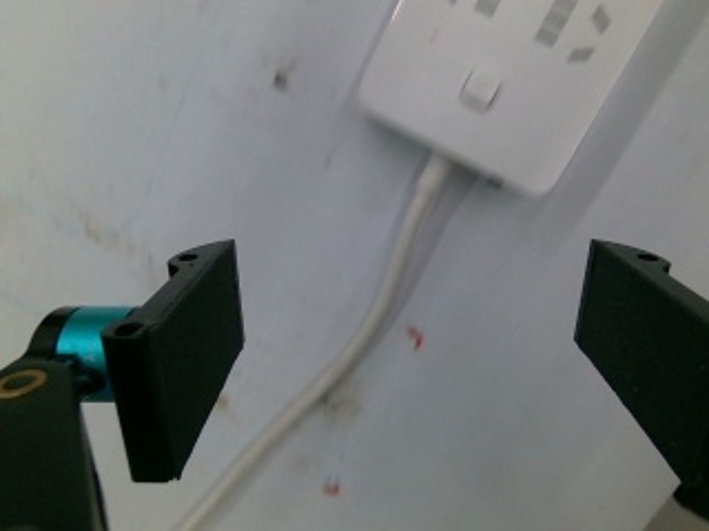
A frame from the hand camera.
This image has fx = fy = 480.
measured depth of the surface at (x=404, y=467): 24.6 centimeters
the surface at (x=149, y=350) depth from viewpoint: 7.1 centimeters
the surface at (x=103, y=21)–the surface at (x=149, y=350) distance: 22.3 centimeters
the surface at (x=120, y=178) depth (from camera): 24.3 centimeters
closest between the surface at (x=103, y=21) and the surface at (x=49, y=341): the surface at (x=49, y=341)
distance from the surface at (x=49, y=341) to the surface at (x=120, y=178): 18.6 centimeters
